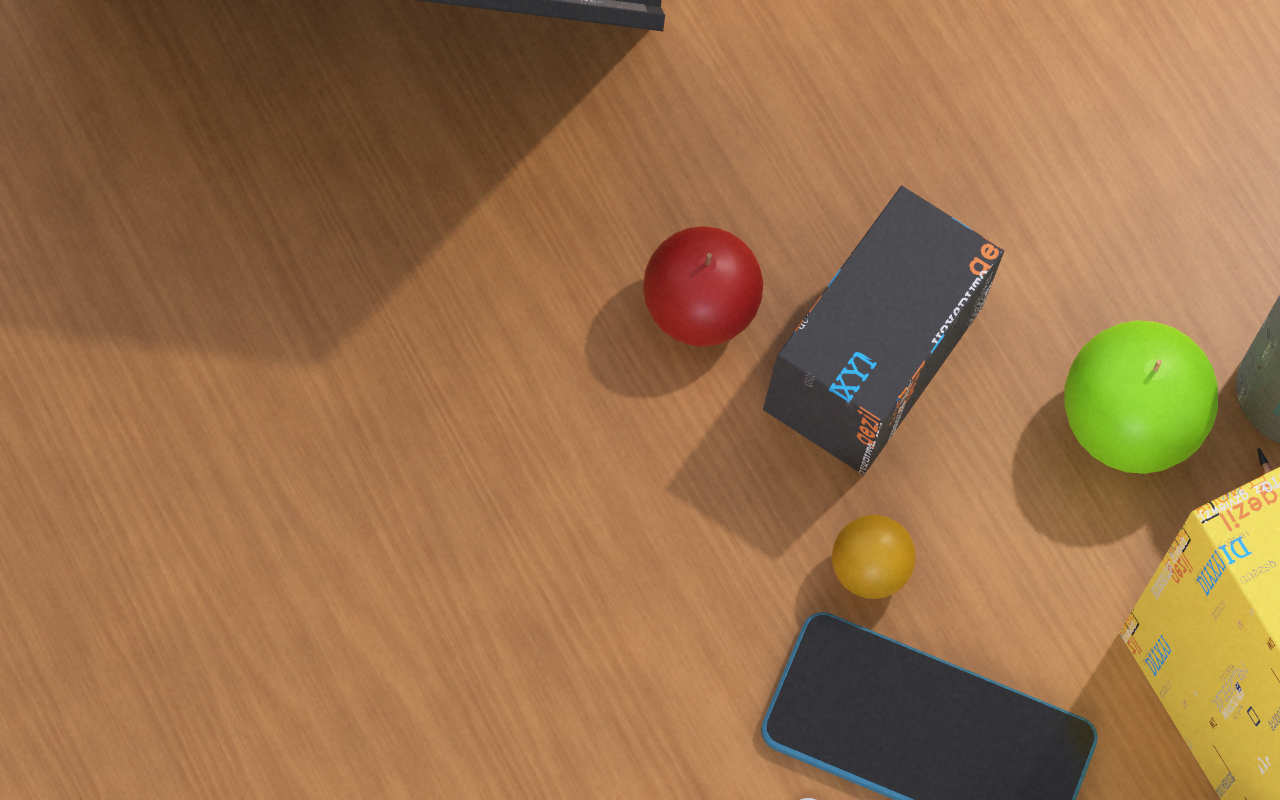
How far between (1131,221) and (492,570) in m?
0.401

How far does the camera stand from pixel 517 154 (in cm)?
189.9

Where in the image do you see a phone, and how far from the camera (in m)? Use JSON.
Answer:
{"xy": [919, 722], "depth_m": 1.783}

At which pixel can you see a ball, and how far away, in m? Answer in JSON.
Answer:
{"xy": [873, 556], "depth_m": 1.780}

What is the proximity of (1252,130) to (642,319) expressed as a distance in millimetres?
357

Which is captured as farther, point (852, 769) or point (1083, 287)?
point (1083, 287)

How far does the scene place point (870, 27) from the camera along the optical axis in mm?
1943

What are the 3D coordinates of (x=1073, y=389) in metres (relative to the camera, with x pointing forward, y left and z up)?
(1.815, -0.223, 0.005)

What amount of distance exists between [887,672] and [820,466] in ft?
0.391

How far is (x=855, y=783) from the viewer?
1775 millimetres

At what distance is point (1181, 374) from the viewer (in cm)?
179.7

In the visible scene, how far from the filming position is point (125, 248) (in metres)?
1.863

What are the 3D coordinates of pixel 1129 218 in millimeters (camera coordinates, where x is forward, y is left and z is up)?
(1909, -265, 98)

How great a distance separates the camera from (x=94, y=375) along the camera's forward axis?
1834mm

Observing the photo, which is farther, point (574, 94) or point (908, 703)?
point (574, 94)

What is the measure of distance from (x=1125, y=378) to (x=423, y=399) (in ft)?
1.192

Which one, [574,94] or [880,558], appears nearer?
[880,558]

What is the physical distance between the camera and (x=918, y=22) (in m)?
1.946

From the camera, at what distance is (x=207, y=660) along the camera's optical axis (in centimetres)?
177.9
